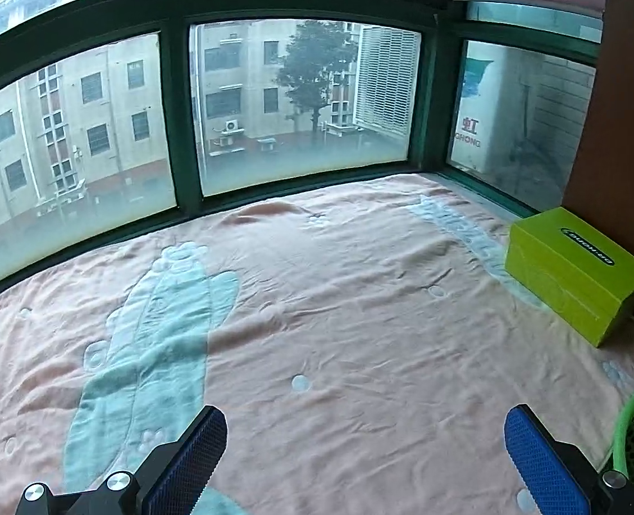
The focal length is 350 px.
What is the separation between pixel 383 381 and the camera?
0.332 meters

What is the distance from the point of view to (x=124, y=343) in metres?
0.392

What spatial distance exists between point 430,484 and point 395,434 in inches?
2.32

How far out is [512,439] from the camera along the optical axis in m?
0.088

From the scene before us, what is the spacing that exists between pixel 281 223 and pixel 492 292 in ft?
1.248

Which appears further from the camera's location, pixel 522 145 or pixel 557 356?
pixel 522 145

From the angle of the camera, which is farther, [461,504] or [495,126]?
[495,126]

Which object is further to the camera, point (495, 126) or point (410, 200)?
point (495, 126)

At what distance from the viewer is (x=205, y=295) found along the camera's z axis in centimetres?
46.4

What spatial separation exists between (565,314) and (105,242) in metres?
0.815

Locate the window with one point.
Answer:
(296, 98)

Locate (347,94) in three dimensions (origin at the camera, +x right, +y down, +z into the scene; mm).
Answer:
(59, -385, 748)

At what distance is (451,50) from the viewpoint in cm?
73.0

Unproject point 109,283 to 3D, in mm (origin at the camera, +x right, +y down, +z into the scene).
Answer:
(-347, 29, 501)

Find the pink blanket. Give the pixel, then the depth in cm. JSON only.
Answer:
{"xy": [336, 323], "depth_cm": 41.0}

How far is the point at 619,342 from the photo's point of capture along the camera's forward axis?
0.337 metres

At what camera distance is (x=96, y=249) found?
0.593 m

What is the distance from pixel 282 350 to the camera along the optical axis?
1.233 feet

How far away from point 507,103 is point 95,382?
1.197 meters
